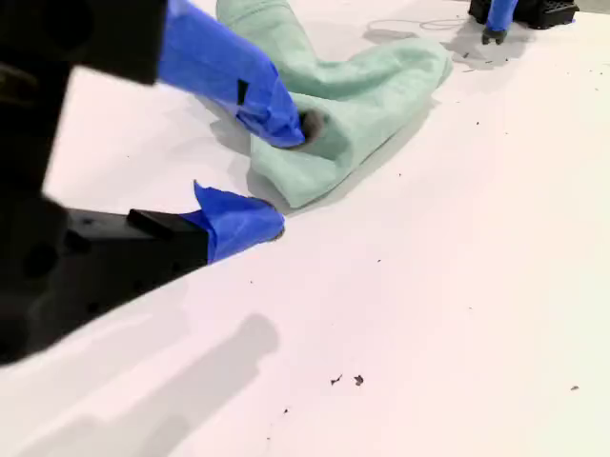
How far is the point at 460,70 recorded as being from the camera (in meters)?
0.195

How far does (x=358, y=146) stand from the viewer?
0.125 meters

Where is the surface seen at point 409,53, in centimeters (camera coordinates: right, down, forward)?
(4.2, -7.5, 15.5)

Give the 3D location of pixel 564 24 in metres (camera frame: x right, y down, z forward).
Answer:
(0.163, -0.133, 0.237)

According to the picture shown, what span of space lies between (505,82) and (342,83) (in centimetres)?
9.2

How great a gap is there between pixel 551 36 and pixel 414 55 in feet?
0.431

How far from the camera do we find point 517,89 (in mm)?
175

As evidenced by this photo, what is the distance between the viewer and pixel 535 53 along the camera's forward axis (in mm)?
206

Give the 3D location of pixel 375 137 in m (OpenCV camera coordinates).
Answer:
(0.023, -0.034, 0.131)

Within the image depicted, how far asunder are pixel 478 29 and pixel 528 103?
0.108 metres

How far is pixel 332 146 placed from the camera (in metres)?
0.122

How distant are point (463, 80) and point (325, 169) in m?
0.111

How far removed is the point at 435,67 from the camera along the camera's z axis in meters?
0.153

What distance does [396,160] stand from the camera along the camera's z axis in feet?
0.457

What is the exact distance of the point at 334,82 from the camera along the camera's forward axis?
0.144m

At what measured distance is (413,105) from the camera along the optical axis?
14.4cm
